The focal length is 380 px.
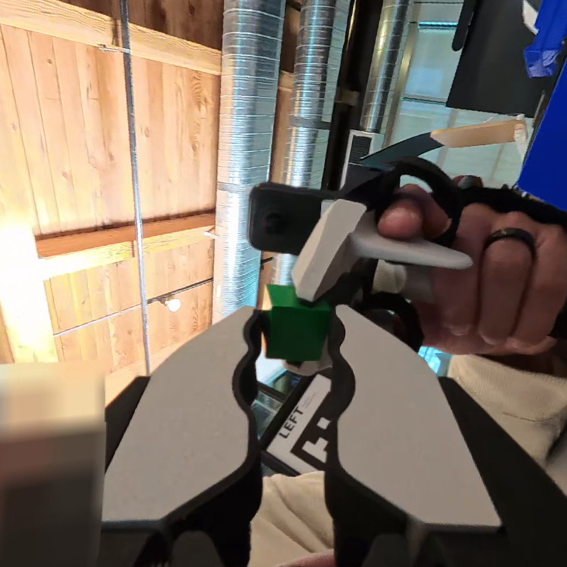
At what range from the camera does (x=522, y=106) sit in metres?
3.360

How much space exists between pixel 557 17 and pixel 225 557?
0.903 m

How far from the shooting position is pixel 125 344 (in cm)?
339.2

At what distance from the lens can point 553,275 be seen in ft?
0.552

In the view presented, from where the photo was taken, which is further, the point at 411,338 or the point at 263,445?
the point at 263,445

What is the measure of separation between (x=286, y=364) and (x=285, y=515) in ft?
1.296

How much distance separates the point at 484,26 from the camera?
3.424 m

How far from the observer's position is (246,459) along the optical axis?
2.70 inches

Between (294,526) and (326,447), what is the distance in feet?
0.974

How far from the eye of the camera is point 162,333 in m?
3.745

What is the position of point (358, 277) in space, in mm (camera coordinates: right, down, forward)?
(39, -1, 200)

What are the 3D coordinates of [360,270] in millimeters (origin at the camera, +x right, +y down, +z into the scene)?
(41, -4, 205)

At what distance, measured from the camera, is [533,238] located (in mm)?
177

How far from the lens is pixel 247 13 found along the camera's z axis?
2786 mm

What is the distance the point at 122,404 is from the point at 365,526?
57 millimetres

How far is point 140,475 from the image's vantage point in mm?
66

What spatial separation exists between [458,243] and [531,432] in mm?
180

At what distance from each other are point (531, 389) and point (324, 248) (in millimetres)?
203

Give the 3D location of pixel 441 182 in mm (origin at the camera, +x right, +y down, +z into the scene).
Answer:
(68, -41, 170)
